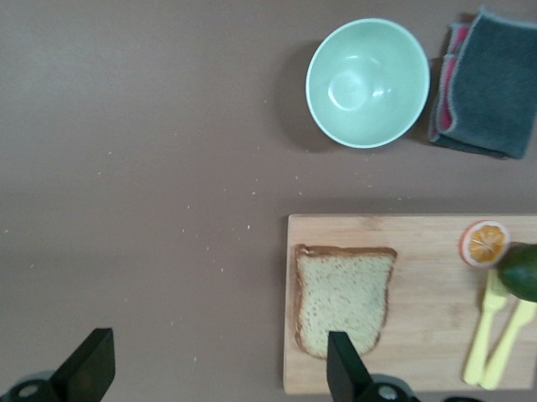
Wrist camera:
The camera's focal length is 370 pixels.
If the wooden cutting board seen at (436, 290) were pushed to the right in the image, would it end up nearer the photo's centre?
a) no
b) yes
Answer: a
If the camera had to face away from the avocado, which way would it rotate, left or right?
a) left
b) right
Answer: a
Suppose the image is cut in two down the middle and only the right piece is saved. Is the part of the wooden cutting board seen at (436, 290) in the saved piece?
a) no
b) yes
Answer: b
